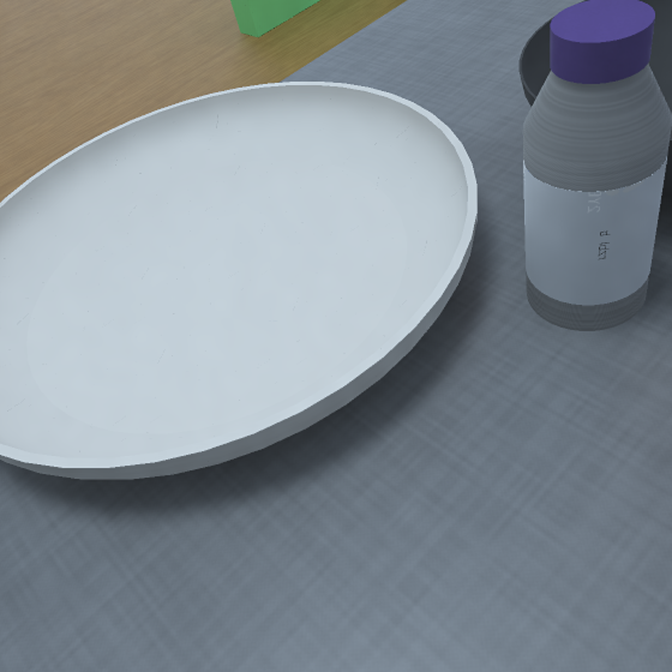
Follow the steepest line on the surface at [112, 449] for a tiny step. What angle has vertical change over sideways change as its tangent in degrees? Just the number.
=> 26
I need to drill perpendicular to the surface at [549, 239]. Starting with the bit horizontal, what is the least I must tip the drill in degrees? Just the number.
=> 0
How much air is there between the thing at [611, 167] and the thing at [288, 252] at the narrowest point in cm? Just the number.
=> 2.0
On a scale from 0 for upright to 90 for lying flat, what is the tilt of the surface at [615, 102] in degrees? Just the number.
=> 26
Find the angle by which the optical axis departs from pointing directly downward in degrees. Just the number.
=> 45
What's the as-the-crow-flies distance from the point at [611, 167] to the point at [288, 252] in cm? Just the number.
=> 17.0
